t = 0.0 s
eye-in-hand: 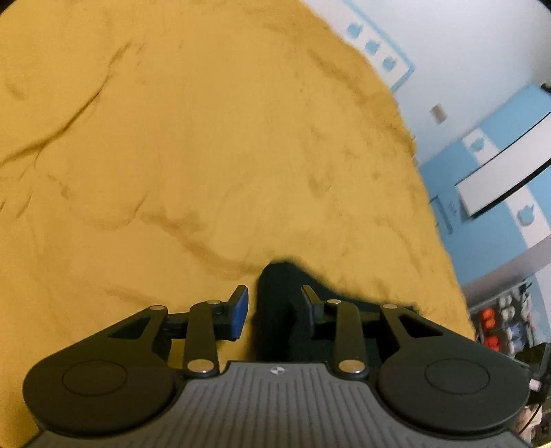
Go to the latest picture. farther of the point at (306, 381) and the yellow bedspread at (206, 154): the yellow bedspread at (206, 154)
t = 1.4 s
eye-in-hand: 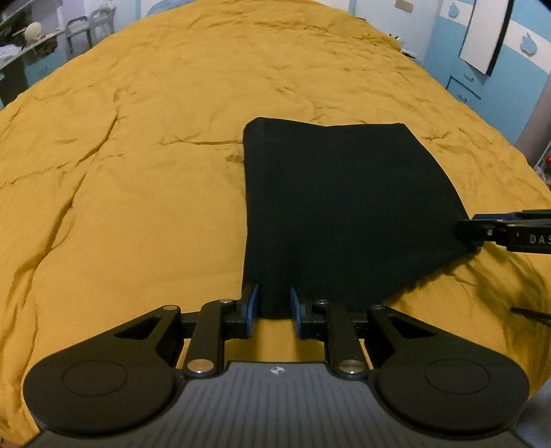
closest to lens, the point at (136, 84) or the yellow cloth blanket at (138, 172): the yellow cloth blanket at (138, 172)
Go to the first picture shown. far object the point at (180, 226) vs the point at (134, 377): the point at (180, 226)
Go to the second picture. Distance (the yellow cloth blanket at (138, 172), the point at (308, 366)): 229 mm
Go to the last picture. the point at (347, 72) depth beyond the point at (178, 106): 165 mm
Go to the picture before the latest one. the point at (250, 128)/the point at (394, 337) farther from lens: the point at (250, 128)
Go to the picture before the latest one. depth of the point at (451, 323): 388 mm
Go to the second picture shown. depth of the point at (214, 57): 521 mm
